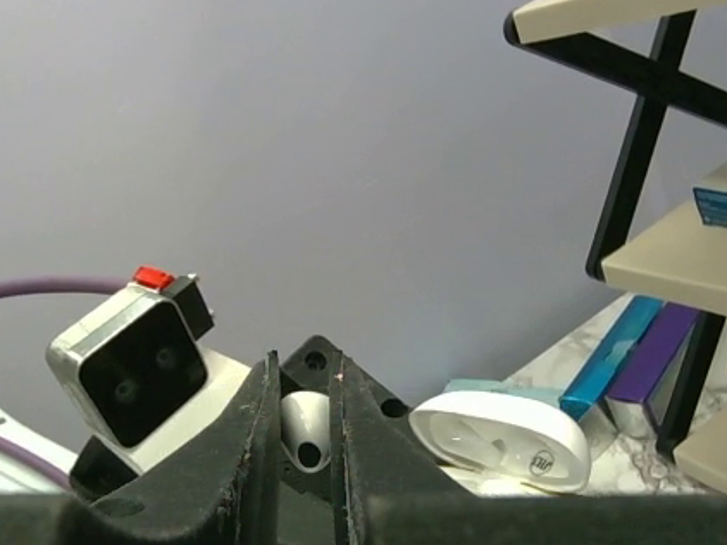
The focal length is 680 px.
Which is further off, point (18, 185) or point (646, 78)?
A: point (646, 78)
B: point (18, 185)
B
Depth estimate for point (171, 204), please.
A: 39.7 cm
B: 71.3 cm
B
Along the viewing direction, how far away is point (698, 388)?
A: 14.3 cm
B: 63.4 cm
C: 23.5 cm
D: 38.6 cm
B
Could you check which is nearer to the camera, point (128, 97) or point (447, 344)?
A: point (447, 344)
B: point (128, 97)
B
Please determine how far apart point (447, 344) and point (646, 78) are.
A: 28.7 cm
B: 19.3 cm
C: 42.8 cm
C
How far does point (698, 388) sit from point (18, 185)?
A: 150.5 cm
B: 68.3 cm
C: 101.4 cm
B
